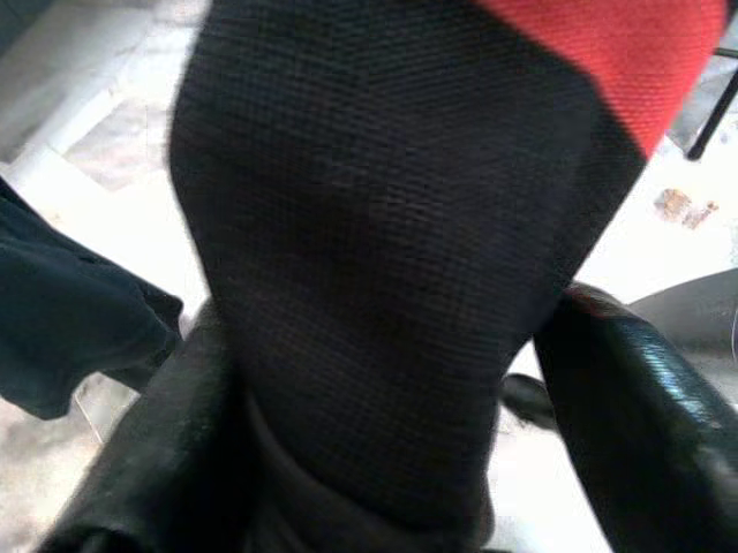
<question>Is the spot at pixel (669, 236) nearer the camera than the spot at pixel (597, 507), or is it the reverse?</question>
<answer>The spot at pixel (597, 507).</answer>
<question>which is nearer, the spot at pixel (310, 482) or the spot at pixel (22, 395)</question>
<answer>The spot at pixel (310, 482).</answer>
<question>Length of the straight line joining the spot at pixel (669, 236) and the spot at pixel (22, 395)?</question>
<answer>100.9 cm.</answer>
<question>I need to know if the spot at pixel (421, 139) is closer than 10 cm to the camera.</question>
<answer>Yes.</answer>
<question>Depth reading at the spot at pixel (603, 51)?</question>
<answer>5.7 cm.</answer>
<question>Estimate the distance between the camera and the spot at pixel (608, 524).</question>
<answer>6.5 cm.</answer>
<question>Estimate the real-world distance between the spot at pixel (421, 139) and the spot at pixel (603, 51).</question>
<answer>2.7 cm.</answer>
